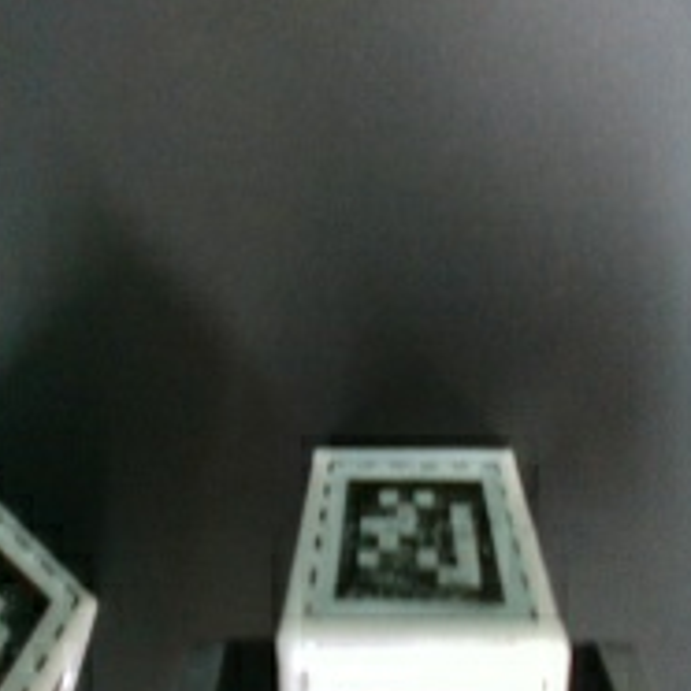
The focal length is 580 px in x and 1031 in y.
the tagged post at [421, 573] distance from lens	6.6 cm.
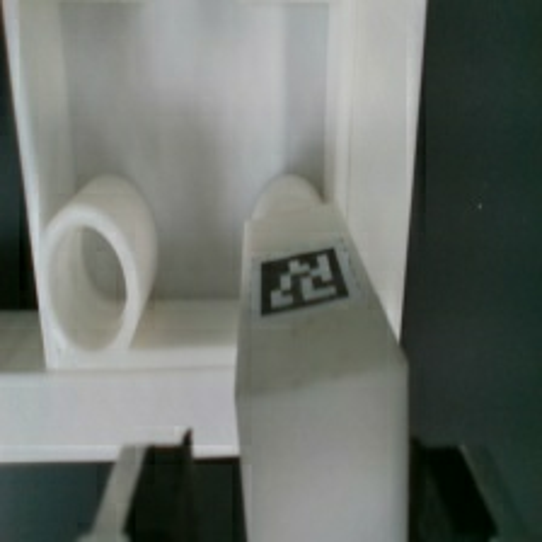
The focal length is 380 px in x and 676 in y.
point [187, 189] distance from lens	14.7 cm.
